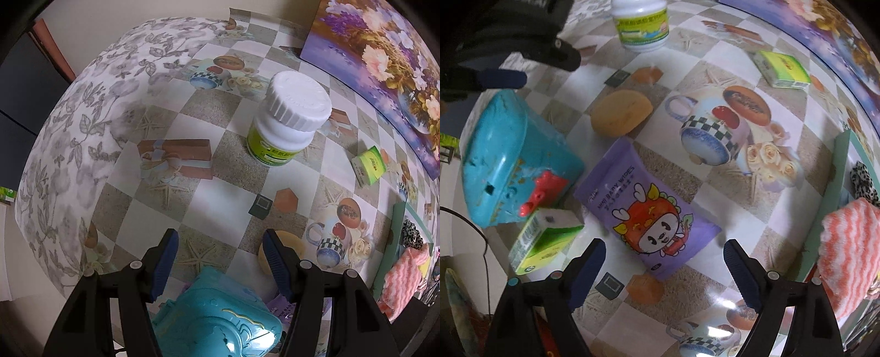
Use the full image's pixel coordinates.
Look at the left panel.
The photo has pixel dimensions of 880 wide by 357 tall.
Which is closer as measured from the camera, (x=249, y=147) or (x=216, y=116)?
(x=249, y=147)

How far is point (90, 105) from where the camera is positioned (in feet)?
0.70

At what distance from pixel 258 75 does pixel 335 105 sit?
142 mm

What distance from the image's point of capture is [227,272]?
168 millimetres

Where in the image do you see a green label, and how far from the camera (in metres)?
(274,152), 0.144 metres

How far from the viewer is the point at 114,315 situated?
0.15 m

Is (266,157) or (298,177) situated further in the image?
(298,177)

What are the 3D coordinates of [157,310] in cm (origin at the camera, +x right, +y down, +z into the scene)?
(-7.4, 14.8, 15.5)

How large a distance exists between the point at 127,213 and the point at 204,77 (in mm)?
224

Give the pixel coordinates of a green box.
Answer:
[370,165]

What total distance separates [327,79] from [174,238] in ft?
1.20

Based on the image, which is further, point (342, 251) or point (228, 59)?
point (228, 59)

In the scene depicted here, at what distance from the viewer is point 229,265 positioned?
6.66 inches

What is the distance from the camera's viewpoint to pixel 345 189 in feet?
0.61

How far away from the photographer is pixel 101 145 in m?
0.20

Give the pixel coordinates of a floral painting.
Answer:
(385,55)

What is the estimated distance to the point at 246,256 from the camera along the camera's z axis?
0.17 metres

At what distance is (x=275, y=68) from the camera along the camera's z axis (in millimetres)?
227

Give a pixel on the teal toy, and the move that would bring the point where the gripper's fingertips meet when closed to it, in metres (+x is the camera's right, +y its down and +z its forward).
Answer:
[217, 316], offset (-0.001, 0.042, -0.051)

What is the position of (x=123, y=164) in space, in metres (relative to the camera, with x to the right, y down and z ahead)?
(-0.122, -0.030, 0.190)

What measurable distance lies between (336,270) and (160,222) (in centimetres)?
23.1
